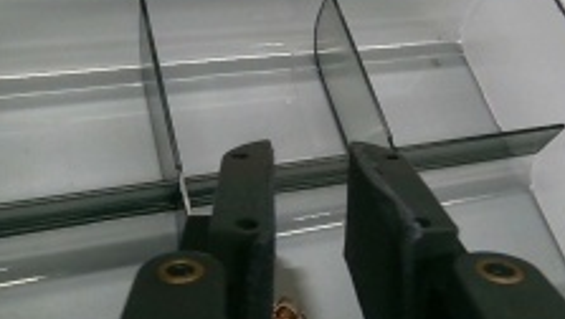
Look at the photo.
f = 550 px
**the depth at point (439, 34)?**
0.209 m

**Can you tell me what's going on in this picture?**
A pair of dark gripper jaws reaches over a pale, shiny container split into sections by thin, greenish-grey panels. The sections in view look mostly empty, though a small coppery-coloured bit shows at the bottom edge of the picture.

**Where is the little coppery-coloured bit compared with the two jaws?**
Between them, at the bottom of the view

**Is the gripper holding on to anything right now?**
Nothing that I can see

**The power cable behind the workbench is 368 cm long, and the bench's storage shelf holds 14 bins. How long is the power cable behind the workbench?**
The power cable behind the workbench is 368 cm long.

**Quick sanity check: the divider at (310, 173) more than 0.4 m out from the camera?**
No

